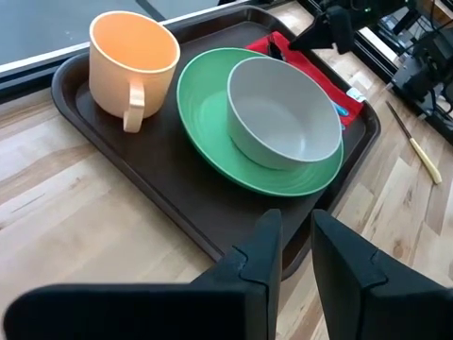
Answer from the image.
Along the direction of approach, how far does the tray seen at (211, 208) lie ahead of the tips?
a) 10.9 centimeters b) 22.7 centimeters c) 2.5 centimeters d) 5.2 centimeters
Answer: b
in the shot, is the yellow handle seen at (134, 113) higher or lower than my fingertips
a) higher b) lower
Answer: a
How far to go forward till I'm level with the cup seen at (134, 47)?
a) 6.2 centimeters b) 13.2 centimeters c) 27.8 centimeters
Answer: c
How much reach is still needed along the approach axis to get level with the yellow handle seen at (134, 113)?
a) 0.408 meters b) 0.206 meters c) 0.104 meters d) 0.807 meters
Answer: b
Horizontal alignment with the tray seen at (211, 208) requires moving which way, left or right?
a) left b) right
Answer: a
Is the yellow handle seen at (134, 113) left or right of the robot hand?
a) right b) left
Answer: b
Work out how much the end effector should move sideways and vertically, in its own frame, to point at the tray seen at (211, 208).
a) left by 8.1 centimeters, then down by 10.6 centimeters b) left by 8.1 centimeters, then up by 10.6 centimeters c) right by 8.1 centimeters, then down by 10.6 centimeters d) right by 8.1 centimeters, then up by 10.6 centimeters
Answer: a
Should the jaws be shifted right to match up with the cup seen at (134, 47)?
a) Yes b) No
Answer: b
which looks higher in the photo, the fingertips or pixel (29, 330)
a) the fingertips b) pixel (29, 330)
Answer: a
